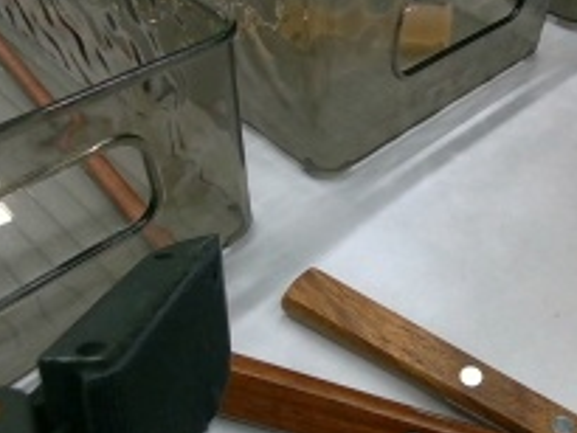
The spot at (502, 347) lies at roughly 0.178 m from the camera.
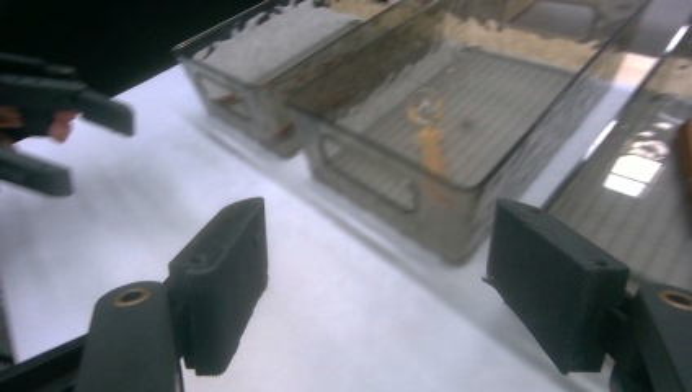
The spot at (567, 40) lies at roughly 0.335 m from the camera.
